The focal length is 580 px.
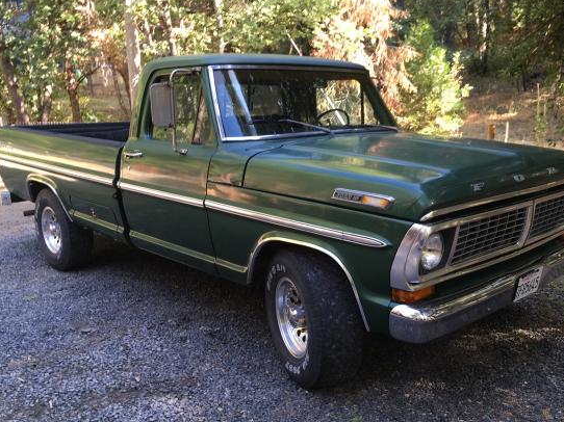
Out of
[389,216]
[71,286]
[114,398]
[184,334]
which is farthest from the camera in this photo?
[71,286]

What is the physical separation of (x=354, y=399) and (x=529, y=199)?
5.11ft

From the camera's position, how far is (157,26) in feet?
38.3

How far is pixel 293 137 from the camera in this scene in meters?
4.08

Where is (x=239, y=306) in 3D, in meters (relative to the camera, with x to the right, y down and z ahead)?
(-0.35, 0.80, 4.85)

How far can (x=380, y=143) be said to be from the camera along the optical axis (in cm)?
383

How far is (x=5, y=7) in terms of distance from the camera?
13.9 metres

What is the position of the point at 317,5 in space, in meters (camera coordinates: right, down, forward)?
(0.64, -3.66, 10.34)

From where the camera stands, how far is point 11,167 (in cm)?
655

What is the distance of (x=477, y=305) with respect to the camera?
3.01 meters

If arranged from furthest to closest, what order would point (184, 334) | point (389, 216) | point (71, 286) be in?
point (71, 286) → point (184, 334) → point (389, 216)

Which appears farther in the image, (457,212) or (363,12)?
(363,12)

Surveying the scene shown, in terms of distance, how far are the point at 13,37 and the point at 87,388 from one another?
494 inches

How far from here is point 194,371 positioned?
148 inches

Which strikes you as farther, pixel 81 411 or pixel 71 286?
pixel 71 286

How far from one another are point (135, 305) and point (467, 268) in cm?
299

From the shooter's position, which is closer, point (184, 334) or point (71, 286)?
point (184, 334)

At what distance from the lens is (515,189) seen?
3182 millimetres

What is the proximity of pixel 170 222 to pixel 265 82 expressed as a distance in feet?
4.14

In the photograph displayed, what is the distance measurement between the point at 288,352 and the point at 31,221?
21.8 ft

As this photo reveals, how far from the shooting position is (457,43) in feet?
105

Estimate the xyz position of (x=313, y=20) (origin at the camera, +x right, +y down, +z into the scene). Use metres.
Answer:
(0.58, -3.48, 10.57)

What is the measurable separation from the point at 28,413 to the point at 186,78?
243 centimetres
